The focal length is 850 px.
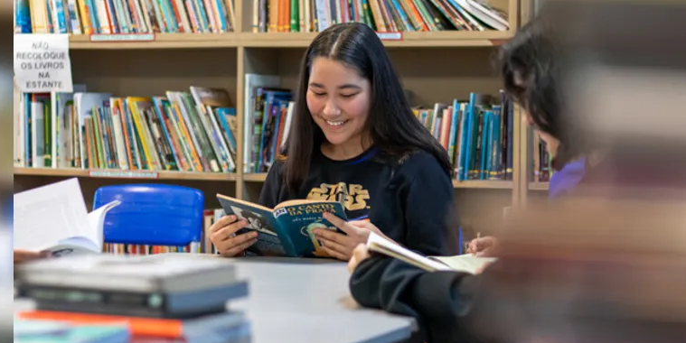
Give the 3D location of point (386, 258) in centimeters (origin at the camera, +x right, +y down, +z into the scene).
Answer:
(7, 14, 135)

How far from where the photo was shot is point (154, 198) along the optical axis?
250 centimetres

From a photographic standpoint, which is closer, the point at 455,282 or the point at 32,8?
the point at 455,282

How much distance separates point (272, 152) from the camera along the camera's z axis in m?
3.18

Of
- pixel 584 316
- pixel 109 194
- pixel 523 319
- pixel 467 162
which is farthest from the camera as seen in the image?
pixel 467 162

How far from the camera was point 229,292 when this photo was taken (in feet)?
3.03

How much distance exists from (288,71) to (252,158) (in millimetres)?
448

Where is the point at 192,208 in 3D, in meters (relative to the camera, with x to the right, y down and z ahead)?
(-0.44, 0.11, 2.49)

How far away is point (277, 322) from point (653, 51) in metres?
0.76

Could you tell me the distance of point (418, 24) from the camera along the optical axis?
297cm

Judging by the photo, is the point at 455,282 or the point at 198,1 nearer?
the point at 455,282

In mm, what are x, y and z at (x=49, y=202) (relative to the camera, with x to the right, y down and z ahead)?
(-613, 65, 1783)

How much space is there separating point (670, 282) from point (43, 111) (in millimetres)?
3165

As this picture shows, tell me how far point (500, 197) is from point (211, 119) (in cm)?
112

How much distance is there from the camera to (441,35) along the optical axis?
115 inches

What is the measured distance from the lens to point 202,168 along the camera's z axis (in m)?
3.27

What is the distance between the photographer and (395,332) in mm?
1227

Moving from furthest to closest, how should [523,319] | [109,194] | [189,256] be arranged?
[109,194] → [189,256] → [523,319]

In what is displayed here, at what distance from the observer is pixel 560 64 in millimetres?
810

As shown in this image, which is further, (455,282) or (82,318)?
(455,282)

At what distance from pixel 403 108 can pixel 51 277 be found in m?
1.44

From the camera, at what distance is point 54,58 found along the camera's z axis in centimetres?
336

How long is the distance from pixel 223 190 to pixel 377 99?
1542mm
